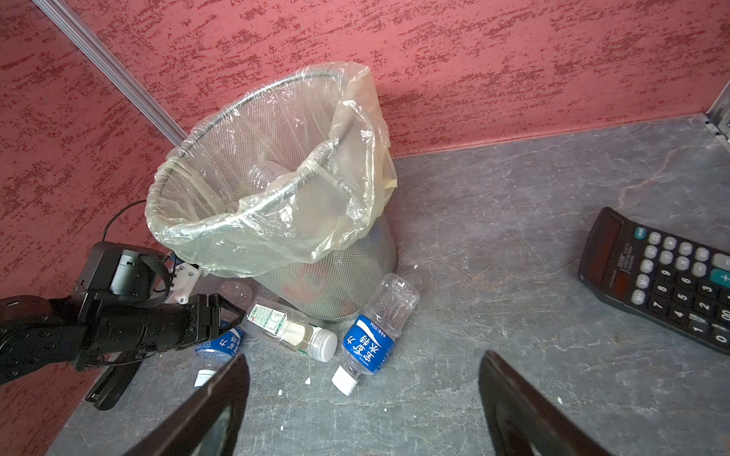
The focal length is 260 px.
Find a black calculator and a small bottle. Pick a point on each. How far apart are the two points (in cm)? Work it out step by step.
Black calculator: pixel (652, 273), depth ~ 30.9 cm
Small bottle: pixel (368, 341), depth ~ 33.8 cm
Offset across the image ~ 35.3 cm
Depth offset = 33.8 - 30.9 = 2.9 cm
Total distance = sqrt(offset across the image**2 + depth offset**2) = sqrt(35.3**2 + 2.9**2) = 35.4 cm
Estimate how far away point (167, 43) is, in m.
0.563
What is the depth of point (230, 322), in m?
0.466
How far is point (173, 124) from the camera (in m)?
0.746
